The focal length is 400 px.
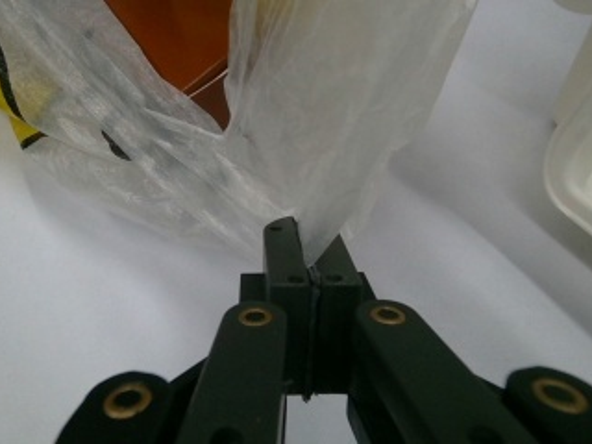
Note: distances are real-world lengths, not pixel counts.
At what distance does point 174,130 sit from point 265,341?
0.316ft

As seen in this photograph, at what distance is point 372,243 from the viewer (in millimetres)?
145

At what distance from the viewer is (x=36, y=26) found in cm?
14.8

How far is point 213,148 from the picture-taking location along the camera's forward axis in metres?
0.133

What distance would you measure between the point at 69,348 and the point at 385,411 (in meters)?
0.117

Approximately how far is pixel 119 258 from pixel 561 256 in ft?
0.509

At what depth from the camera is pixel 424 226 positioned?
146 millimetres

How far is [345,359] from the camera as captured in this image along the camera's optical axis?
0.075 m

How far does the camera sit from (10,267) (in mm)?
154

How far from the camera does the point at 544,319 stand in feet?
0.415

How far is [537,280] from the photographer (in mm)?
133

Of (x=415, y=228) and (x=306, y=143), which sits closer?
(x=306, y=143)

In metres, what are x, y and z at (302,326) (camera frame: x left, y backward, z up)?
(-0.001, -0.074, -0.019)

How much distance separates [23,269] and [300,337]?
135 mm

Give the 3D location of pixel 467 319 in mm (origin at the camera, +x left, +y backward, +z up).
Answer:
(-52, -128, -30)

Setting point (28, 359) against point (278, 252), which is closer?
point (278, 252)

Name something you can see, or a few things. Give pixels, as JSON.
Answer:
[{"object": "film", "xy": [317, 111]}]
